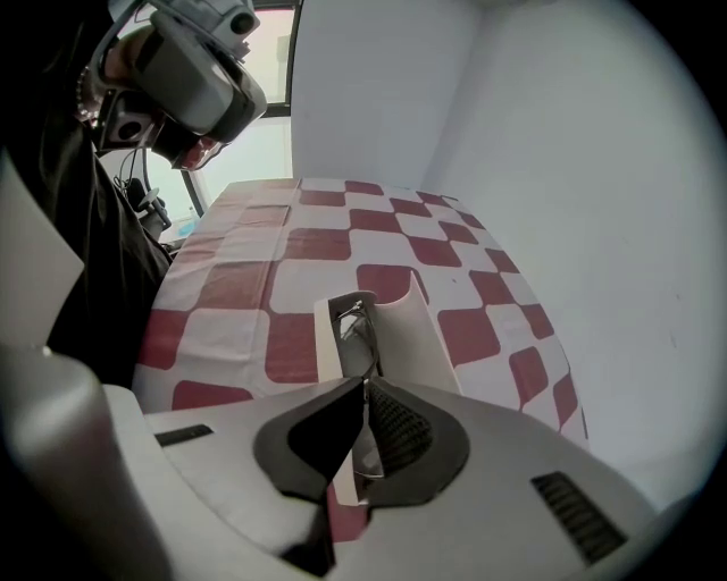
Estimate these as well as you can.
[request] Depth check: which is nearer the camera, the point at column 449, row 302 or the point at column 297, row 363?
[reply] The point at column 297, row 363.
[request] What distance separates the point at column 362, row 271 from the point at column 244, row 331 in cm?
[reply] About 14.3cm.
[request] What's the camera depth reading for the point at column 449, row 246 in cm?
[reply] About 27.7cm.
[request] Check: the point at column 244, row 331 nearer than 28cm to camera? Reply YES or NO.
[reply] YES.
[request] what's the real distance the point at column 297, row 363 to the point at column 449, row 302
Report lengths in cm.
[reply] About 18.5cm.
